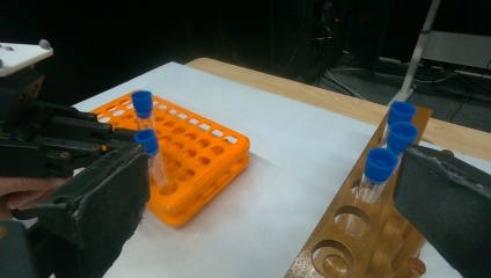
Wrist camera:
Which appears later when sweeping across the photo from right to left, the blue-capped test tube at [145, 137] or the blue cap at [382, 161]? The blue-capped test tube.
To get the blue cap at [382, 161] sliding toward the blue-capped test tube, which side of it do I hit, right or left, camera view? Right.
